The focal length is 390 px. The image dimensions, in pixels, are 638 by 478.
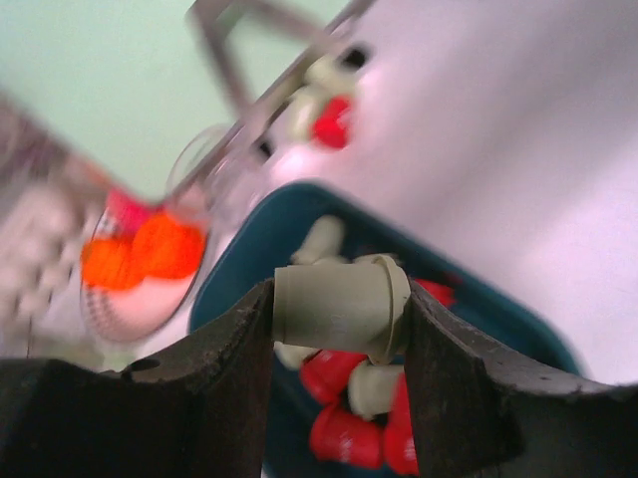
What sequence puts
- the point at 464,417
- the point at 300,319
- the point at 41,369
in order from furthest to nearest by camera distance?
the point at 300,319
the point at 464,417
the point at 41,369

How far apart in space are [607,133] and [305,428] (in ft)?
0.934

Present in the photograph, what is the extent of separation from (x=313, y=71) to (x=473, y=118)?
0.145 metres

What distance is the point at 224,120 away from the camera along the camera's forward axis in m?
0.367

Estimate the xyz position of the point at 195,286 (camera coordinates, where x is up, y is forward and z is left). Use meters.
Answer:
(-0.043, 0.366, 0.116)

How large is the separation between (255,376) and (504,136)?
260mm

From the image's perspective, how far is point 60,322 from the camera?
0.508m

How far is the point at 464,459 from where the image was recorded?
0.240 ft

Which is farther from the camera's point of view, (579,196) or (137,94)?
(137,94)

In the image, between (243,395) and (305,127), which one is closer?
(243,395)

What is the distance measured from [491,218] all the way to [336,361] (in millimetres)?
145

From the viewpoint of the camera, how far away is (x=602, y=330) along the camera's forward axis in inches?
8.54

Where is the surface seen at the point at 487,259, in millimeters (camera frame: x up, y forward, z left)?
(-13, 261, -113)

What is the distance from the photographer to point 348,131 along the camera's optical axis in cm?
35.2

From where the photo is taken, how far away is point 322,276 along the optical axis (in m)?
0.126

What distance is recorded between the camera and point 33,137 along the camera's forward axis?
403 mm

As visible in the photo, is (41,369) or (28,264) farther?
(28,264)

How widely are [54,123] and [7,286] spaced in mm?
245

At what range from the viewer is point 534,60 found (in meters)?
0.288

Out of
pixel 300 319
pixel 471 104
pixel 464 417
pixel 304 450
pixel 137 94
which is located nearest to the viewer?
pixel 464 417

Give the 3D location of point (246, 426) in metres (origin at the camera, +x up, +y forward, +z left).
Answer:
(-0.044, 0.092, 0.017)

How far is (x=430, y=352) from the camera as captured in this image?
9.5cm

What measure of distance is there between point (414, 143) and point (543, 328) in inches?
7.42
